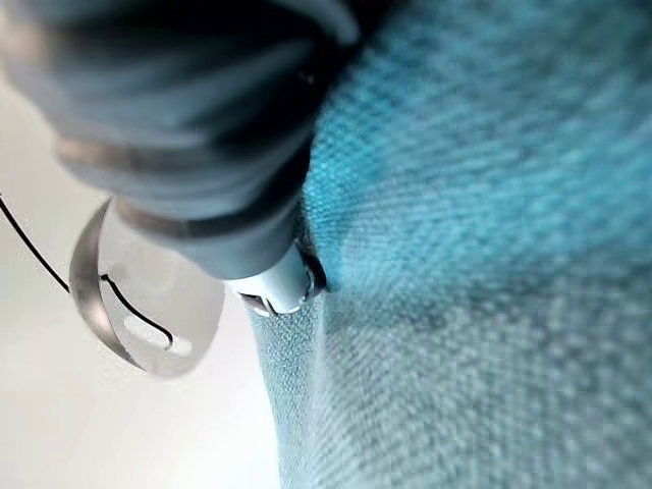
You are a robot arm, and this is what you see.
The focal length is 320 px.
<question>Please tell me the depth of point (362, 379) as seen from the camera.
A. 261 mm
B. 88 mm
C. 451 mm
D. 152 mm</question>
<answer>B</answer>
<question>Depth estimate for point (324, 95), please.
A. 75 mm
B. 122 mm</question>
<answer>A</answer>
<question>Range to point (139, 162)?
A. 63 mm
B. 138 mm</question>
<answer>A</answer>
<question>what is distance of point (379, 162) to the camera
A. 47 mm
B. 125 mm
C. 76 mm
D. 206 mm</question>
<answer>C</answer>
<question>From the camera, how far is point (134, 170)?
A. 65 mm
B. 642 mm
C. 299 mm
D. 139 mm</question>
<answer>A</answer>
<question>What is the depth value of point (409, 152)?
A. 70 mm
B. 152 mm</question>
<answer>A</answer>
